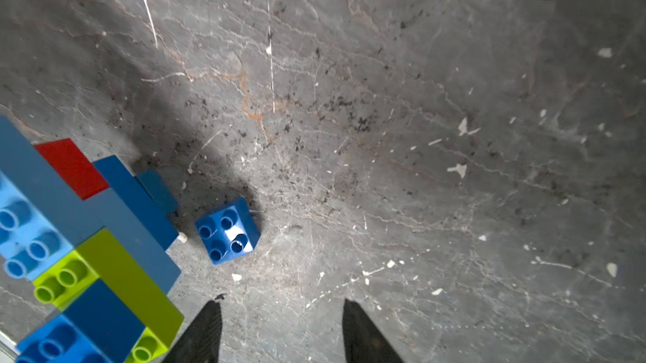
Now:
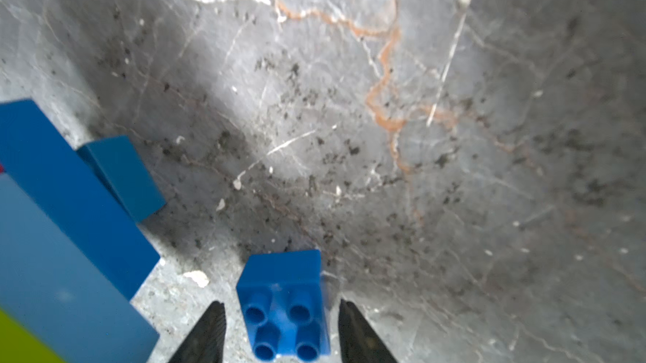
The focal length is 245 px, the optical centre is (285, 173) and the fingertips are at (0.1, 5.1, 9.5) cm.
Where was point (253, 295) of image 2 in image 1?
[203, 221]
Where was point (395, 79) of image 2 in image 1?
[251, 94]
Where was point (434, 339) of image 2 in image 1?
[323, 236]
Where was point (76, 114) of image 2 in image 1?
[97, 154]
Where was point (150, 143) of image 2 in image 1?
[139, 160]
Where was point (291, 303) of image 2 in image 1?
[222, 219]
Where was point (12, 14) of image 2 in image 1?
[60, 110]
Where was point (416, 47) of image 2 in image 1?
[255, 77]
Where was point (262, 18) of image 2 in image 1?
[183, 82]
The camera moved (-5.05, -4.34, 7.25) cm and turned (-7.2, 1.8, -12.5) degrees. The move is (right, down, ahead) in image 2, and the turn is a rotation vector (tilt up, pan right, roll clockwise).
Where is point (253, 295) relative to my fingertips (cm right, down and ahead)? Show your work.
Same point in image 1: (203, 221)
Lens distortion: small
With the camera's turn undone = (203, 221) rotated by (7.2, -1.8, 12.5) degrees = (190, 171)
Disparity in y = 171 − 295 = -124 px
Pixels from centre = 171 − 173 = -2 px
Depth = (focal length × move down − pixels from centre × move ahead) / disparity = (245 × (-4.34) − (-2) × 7.25) / (-124) = (-1063.3 − (-14.5)) / (-124) = -1048.8 / (-124) = 8.5 cm
Right of the camera ≈ -1.1 cm
Down from the camera ≈ 4.0 cm
Offset = (right, down, depth) − fingertips = (-1.1, 4.0, 8.5) − (0.1, 5.1, 9.5) = (-1.2, -1.1, -1.0) cm
Would closing now pinch that exact spot? maybe
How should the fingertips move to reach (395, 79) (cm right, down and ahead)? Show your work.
Same point in image 1: (251, 94)
Lens distortion: small
With the camera's turn undone = (251, 94) rotated by (7.2, -1.8, 12.5) degrees = (264, 51)
Disparity in x = 264 − 395 = -131 px
Pixels from centre = 264 − 285 = -21 px
Depth = (focal length × move right − pixels from centre × move ahead) / disparity = (245 × (-5.05) − (-21) × 7.25) / (-131) = (-1237.25 − (-152.25)) / (-131) = -1085 / (-131) = 8.3 cm
Right of the camera ≈ 3.8 cm
Down from the camera ≈ -3.0 cm
Offset = (right, down, depth) − fingertips = (3.8, -3.0, 8.3) − (0.1, 5.1, 9.5) = (3.7, -8.1, -1.2) cm
Would closing now pinch that exact spot? no
